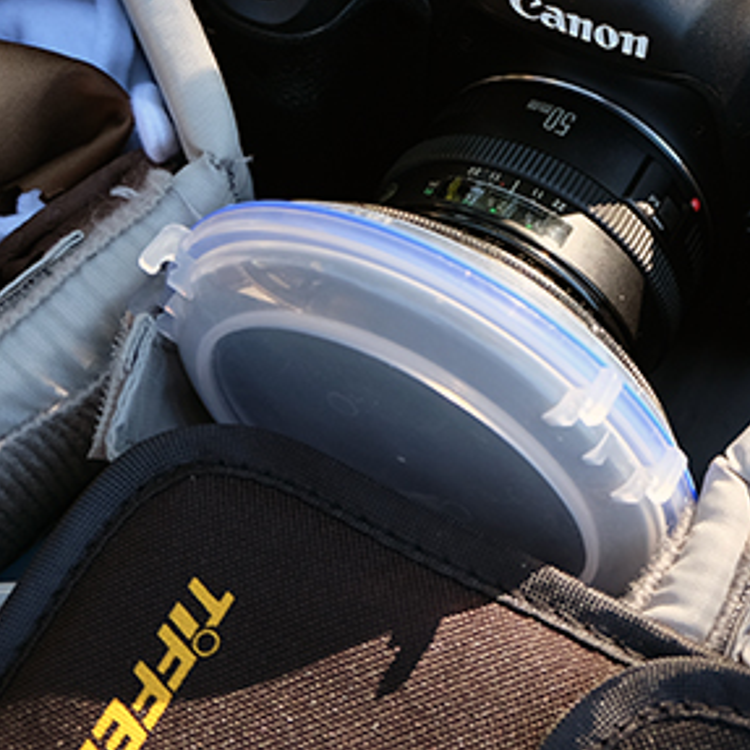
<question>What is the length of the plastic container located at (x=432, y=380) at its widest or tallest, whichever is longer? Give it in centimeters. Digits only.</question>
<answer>10.4</answer>
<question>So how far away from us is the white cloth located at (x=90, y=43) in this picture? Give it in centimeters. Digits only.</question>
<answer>44.9</answer>
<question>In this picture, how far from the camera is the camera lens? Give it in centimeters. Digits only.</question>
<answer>40.1</answer>
